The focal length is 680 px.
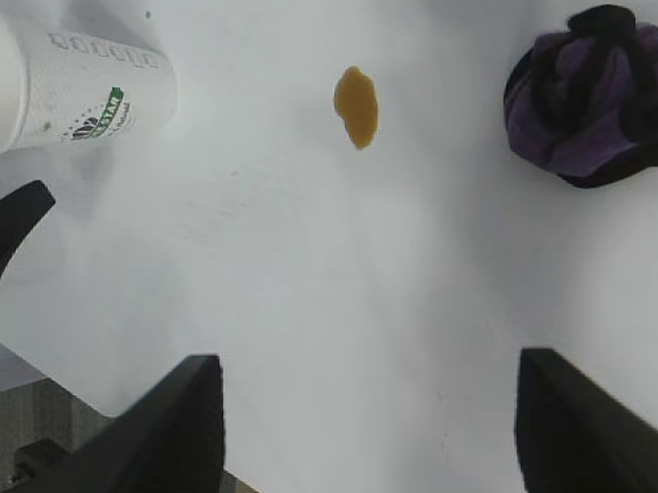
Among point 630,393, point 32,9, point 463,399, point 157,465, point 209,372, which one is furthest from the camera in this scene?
point 32,9

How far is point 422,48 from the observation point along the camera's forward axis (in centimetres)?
34.9

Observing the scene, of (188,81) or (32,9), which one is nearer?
(188,81)

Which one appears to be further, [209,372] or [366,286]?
[366,286]

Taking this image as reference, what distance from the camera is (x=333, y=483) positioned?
1.332ft

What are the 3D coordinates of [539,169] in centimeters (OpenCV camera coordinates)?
(10.0, -3.6, 31.6)

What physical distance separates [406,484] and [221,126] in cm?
24.7

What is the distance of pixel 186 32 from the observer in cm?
45.7

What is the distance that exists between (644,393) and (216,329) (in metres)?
0.27

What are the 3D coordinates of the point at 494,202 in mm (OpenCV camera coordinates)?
(82, -22, 331)

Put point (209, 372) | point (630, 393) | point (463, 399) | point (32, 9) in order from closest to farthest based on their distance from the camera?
point (209, 372) < point (630, 393) < point (463, 399) < point (32, 9)

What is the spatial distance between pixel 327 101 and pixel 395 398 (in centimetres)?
17.3

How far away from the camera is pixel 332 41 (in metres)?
0.38

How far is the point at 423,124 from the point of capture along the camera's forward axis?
0.35 m

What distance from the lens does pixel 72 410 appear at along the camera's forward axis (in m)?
2.18

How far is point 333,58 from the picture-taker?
384mm

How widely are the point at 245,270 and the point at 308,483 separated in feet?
0.45

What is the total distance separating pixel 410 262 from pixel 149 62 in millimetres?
221

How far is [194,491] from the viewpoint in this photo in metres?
0.11

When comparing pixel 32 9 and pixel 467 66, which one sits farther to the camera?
pixel 32 9

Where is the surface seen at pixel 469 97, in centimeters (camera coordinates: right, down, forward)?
(7.0, -7.5, 33.5)

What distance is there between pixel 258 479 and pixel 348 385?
10.2cm

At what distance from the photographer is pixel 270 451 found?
43.6 cm
